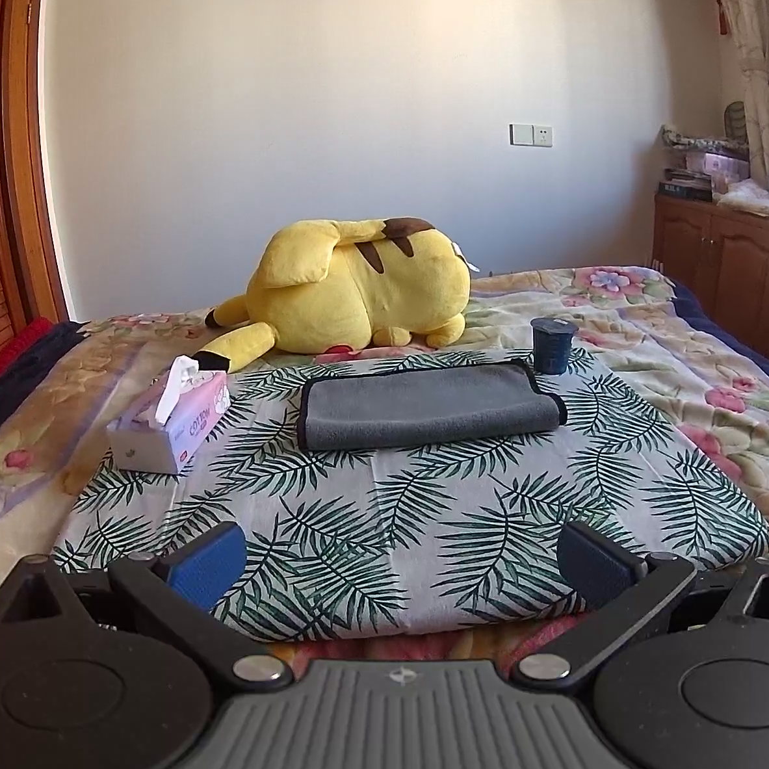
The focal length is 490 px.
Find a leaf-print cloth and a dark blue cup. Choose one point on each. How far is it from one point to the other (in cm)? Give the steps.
Leaf-print cloth: at (434, 537), depth ≈ 38.3 cm
Dark blue cup: at (554, 335), depth ≈ 62.6 cm
Offset across the image ≈ 27.1 cm
Depth offset = 62.6 − 38.3 = 24.3 cm
Distance = √(offset across the image² + depth offset²) = √(27.1² + 24.3²) = 36.4 cm
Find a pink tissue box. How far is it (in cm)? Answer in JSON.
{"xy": [138, 446], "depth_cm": 45.0}
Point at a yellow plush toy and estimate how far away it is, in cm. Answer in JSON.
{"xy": [380, 281], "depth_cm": 77.8}
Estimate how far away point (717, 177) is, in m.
1.372
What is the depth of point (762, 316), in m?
1.236
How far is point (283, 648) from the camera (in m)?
0.297
